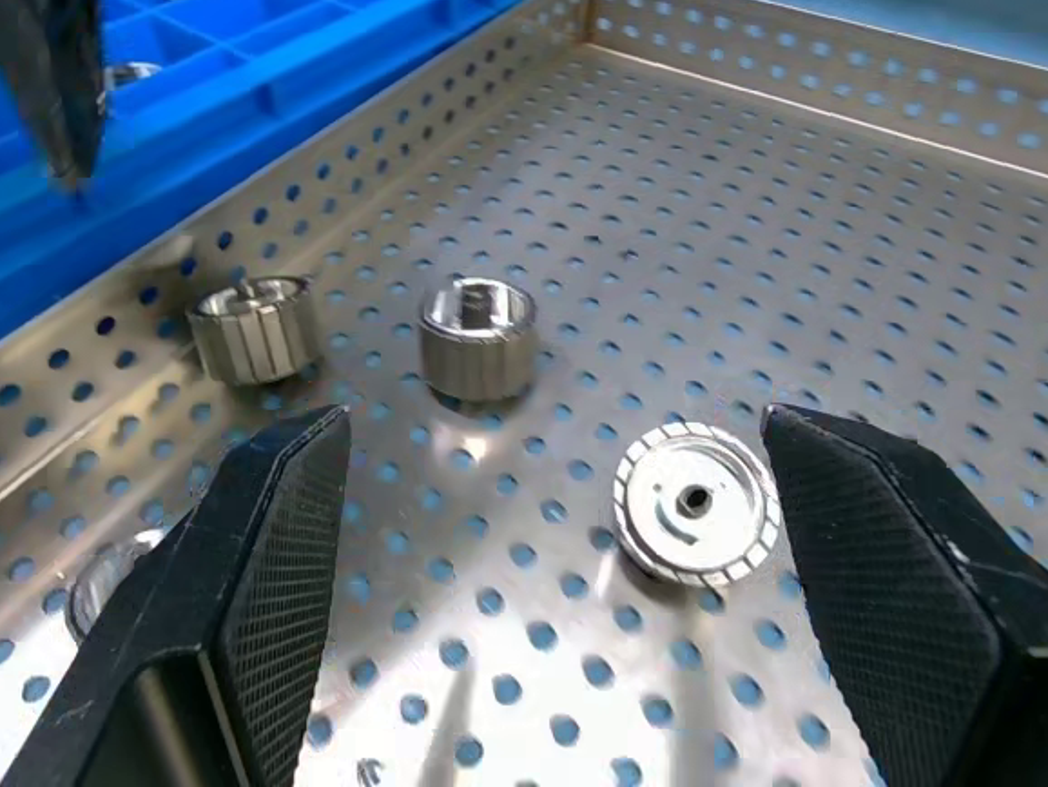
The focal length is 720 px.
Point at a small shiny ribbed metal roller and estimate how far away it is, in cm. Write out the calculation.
Pixel: (479, 341)
Endpoints: (475, 277), (482, 399)
Size in pixels = √((482 - 475)² + (399 - 277)²) = 122 px
Actual size ≈ 3.7 cm
Distance = focal length · actual size / size in pixels = 720 · 3.7 / 122 = 21.8 cm
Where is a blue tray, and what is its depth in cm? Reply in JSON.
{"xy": [267, 60], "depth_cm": 23.9}
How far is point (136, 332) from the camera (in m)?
0.219
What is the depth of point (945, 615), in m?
0.062
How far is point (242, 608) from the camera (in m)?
0.062
